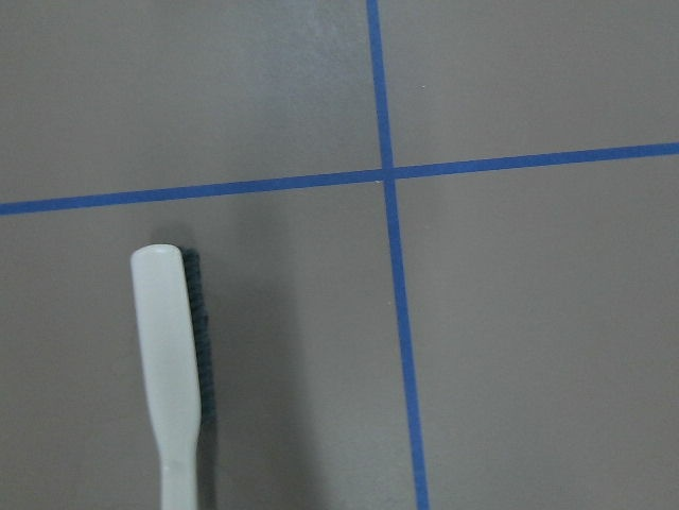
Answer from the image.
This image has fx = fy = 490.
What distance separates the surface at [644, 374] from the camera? 0.407 metres
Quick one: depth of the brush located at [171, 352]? 0.373 metres
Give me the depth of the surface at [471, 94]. 0.426 metres
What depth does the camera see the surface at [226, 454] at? 0.407 metres
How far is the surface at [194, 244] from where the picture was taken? 0.421 metres
